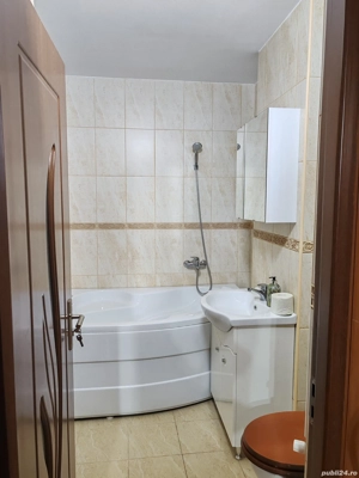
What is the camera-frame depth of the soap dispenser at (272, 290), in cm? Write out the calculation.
Edges: (271, 276), (269, 306)
Actual span across the view ≈ 17.4 cm
Span in the image = √((271 - 269)² + (306 - 276)²) = 30 px
Focal length ≈ 370 px
Distance = focal length × actual span / span in the image = 370 × 17.4 / 30 = 214.6 cm
